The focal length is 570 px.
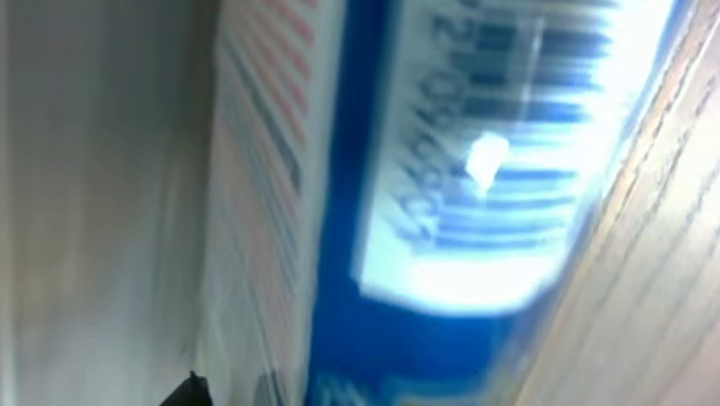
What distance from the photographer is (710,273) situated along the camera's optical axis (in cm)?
15.1

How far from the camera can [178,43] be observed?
0.491 ft

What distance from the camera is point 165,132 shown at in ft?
0.525

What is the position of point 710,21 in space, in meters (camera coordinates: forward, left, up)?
(0.129, -0.075, 0.039)

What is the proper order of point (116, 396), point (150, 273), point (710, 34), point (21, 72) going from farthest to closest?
point (116, 396) > point (150, 273) > point (21, 72) > point (710, 34)

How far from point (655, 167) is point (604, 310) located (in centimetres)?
4.1

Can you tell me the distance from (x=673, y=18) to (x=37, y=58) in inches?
6.42

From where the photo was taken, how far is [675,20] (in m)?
0.129

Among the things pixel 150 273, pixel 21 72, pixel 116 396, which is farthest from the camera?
pixel 116 396

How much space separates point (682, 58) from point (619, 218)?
0.040 metres

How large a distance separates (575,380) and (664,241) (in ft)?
0.159

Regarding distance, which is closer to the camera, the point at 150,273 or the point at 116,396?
the point at 150,273

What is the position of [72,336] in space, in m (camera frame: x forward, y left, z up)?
(0.197, 0.104, -0.048)

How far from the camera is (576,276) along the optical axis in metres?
0.157

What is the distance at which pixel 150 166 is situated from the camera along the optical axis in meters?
0.165

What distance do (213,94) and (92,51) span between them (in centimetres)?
3.7

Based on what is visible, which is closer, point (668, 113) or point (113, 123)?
point (668, 113)

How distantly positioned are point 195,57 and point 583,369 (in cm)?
14.0

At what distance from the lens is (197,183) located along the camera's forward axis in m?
0.165

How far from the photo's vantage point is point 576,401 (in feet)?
0.565

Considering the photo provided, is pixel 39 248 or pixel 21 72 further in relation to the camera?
pixel 39 248

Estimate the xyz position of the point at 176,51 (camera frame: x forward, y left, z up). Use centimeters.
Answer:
(15.0, 4.9, 4.1)

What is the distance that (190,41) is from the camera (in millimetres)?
149
